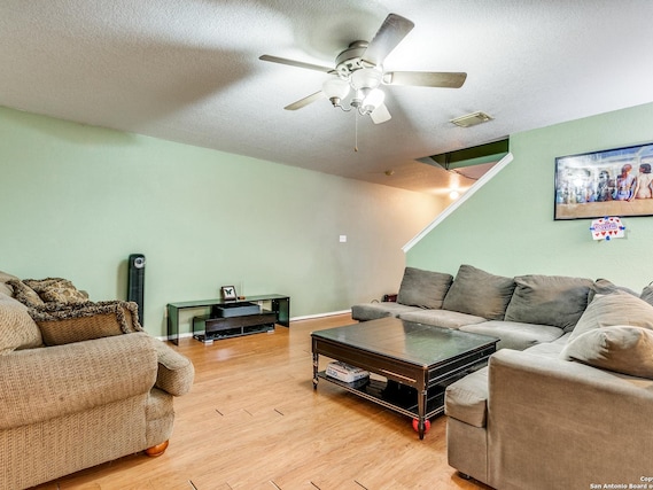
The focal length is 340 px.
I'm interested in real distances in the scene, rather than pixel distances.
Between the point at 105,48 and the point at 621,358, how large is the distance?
3068 mm

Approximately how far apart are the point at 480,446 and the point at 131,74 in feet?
10.2

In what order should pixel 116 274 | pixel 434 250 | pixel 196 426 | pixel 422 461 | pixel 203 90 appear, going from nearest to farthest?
pixel 422 461, pixel 196 426, pixel 203 90, pixel 116 274, pixel 434 250

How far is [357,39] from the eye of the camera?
2.01 meters

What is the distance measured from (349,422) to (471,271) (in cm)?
231

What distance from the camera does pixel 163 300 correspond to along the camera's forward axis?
156 inches

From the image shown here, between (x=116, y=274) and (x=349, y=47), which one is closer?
(x=349, y=47)

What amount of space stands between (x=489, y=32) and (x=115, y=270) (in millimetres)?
3945

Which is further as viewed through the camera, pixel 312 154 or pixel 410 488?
pixel 312 154

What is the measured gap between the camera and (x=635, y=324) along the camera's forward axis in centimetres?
145

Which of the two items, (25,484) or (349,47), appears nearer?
(25,484)

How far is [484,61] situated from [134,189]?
358 cm

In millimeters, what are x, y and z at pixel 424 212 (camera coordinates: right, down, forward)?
(2098, -695, 7379)

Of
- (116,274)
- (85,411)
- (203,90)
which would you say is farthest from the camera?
(116,274)

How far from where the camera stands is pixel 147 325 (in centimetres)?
384

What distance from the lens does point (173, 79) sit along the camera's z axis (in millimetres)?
2523

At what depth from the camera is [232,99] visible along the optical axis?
2.85 metres

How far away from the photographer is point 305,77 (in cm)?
247

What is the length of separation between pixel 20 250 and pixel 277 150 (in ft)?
9.26

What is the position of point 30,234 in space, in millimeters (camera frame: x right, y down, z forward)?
(-2830, -99, 3203)

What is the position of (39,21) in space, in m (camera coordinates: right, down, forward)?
(-1.60, -1.24, 1.86)

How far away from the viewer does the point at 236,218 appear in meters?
4.55

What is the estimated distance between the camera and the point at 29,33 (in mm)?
1972
